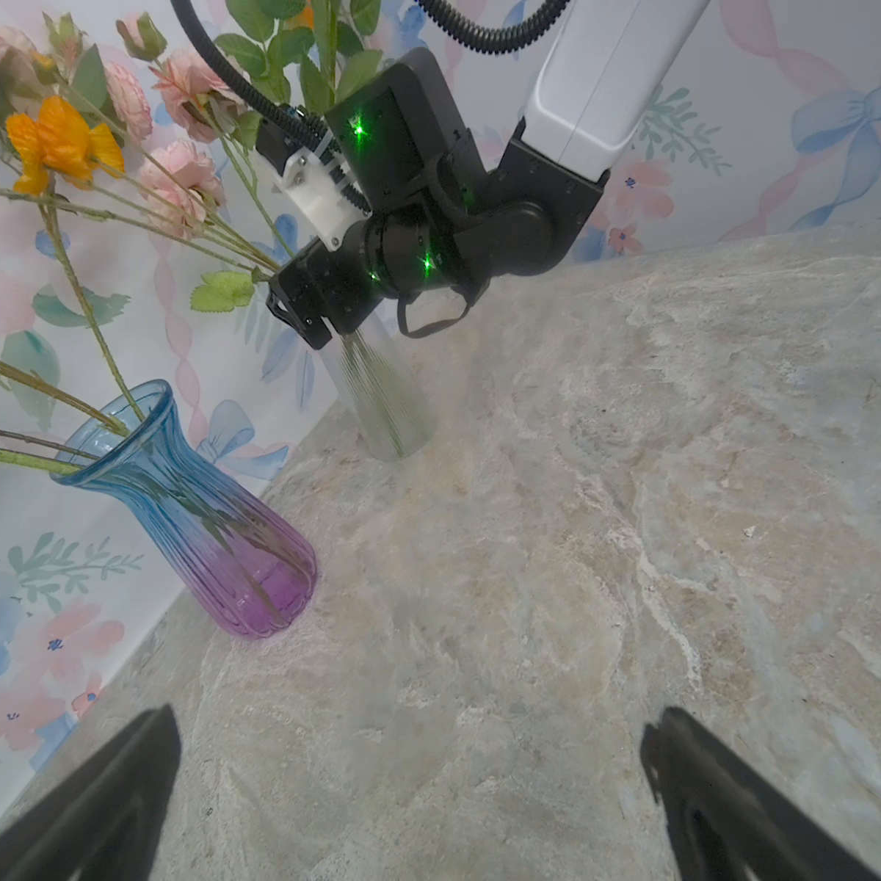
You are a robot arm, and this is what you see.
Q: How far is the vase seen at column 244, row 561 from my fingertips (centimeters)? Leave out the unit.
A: 36.7
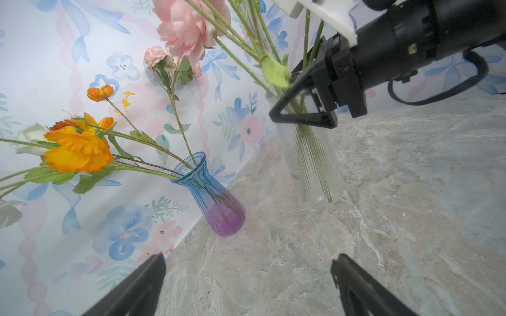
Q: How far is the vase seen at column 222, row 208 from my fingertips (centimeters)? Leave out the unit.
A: 39.1
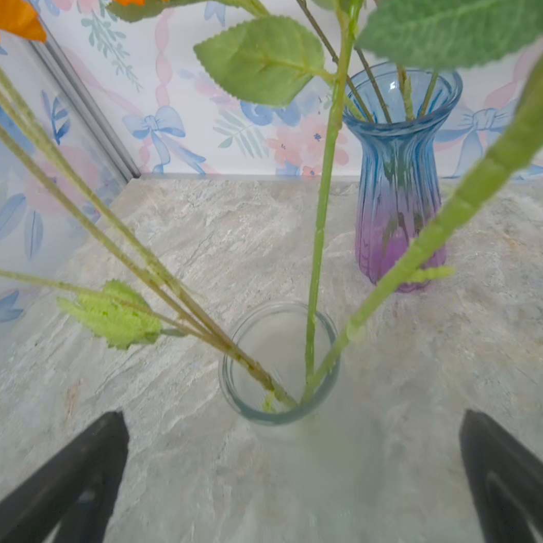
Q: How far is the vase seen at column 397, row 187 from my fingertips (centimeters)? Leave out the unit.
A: 27.6
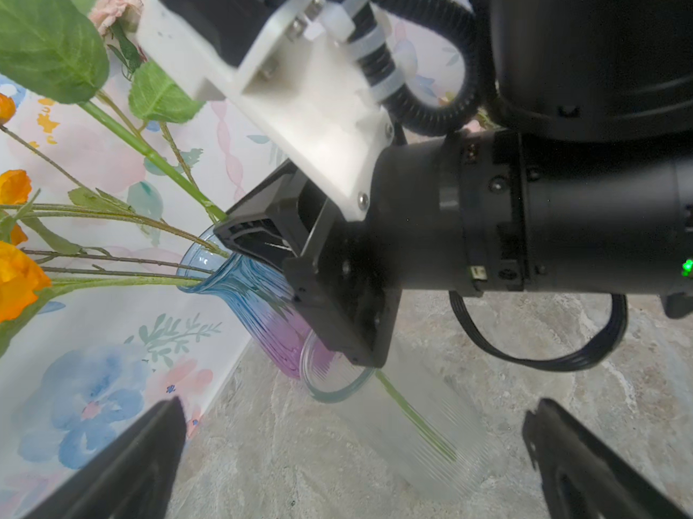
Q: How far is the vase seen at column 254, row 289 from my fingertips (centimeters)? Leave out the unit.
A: 34.9
